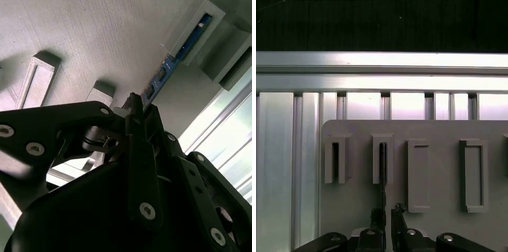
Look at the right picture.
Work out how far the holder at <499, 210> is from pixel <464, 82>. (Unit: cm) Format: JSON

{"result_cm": 11.7}

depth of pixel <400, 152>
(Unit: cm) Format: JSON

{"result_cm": 17.9}

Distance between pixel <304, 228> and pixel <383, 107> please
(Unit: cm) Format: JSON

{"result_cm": 12.8}

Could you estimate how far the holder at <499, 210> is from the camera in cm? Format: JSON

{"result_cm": 18.2}

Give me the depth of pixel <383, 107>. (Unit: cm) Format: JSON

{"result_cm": 18.9}

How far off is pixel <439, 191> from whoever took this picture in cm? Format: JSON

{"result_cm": 18.0}

